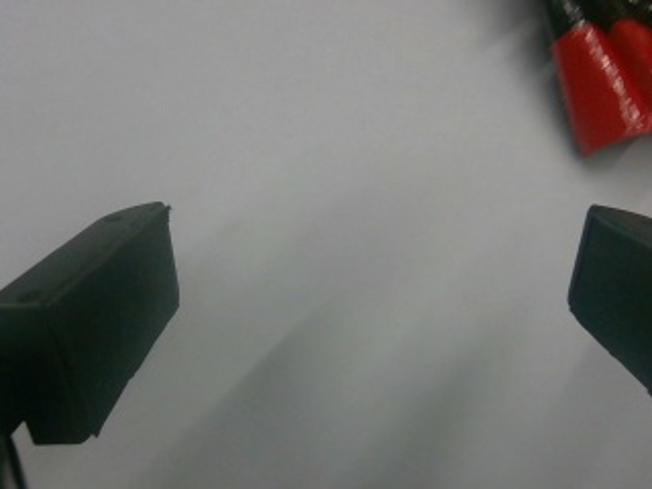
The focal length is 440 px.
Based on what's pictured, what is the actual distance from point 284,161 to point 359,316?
2.74 inches

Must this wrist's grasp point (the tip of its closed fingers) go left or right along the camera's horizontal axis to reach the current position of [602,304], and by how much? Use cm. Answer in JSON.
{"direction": "right", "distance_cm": 4.2}

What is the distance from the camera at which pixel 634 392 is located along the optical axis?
0.127 meters

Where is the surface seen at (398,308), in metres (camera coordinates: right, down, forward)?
(0.023, 0.020, 0.140)

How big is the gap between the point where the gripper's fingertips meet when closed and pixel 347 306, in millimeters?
41

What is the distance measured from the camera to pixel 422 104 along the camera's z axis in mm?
192

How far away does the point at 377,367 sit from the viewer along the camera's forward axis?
0.130 m

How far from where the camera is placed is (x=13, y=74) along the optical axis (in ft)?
0.647

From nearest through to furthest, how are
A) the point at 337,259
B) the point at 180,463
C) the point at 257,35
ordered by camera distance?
the point at 180,463, the point at 337,259, the point at 257,35

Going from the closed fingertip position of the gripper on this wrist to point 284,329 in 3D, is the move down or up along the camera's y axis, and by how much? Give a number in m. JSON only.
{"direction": "down", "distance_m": 0.030}

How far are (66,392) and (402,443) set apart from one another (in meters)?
0.087

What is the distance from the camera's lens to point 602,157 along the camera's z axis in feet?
0.574

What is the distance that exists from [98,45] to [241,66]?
0.068 m

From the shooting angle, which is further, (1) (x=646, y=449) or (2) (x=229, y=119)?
(2) (x=229, y=119)

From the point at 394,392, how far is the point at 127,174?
0.123 metres

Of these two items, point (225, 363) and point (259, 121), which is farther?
point (259, 121)

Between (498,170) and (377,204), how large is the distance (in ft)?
0.172

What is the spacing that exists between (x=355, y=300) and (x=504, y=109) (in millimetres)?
115

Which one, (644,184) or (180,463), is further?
(644,184)

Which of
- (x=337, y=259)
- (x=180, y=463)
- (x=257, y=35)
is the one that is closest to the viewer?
(x=180, y=463)

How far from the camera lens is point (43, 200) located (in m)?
0.161

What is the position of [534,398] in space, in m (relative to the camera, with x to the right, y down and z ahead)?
(0.061, 0.045, 0.126)

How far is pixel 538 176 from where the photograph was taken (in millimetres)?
171

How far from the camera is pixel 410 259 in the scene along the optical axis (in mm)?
150

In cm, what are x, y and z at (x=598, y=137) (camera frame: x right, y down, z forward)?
(10.4, -4.1, 16.3)

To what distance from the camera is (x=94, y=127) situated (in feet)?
0.593

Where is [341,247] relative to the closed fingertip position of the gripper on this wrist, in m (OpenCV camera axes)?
(-0.004, 0.006, 0.044)
